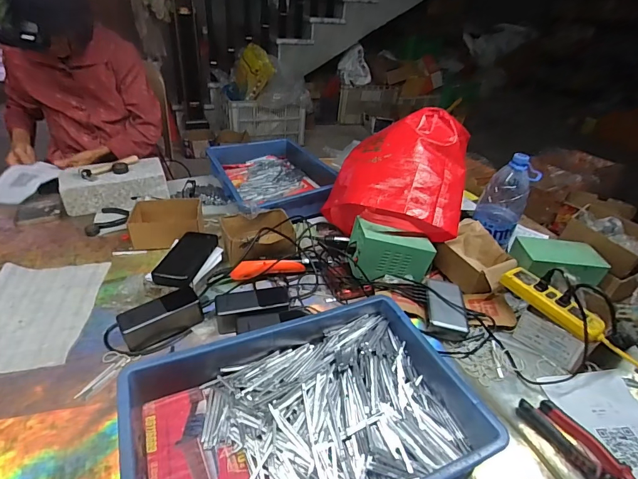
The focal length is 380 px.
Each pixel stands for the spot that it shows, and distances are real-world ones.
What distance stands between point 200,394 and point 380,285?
37.6 cm

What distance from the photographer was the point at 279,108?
2384 mm

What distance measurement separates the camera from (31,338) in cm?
63.7

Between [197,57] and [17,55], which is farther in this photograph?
[197,57]

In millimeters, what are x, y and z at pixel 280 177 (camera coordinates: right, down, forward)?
(-116, -186, 1157)

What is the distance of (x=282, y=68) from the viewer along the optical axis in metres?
2.541

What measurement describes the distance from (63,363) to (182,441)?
0.812 ft

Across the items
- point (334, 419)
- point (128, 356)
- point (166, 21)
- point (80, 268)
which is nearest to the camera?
point (334, 419)

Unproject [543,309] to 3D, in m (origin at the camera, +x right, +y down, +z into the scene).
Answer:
(0.395, 0.123, 0.677)

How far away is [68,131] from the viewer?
113.0cm

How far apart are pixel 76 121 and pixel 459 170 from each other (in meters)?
1.071

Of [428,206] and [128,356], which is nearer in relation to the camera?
[128,356]

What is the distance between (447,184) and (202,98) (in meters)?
2.209

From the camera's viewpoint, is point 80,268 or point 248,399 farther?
point 80,268

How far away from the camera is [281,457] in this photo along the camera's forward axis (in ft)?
1.590

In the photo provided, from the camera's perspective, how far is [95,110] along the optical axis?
3.666 feet

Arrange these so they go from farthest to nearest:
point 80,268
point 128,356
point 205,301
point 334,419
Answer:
point 80,268, point 205,301, point 128,356, point 334,419

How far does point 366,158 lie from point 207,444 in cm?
63.1

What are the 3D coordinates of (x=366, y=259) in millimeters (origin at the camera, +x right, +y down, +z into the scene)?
(96, 41, 771)

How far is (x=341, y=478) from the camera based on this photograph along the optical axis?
46.6cm

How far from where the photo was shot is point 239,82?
232.7 cm

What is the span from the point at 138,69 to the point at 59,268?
2.184 feet

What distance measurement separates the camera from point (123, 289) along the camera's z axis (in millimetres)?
753
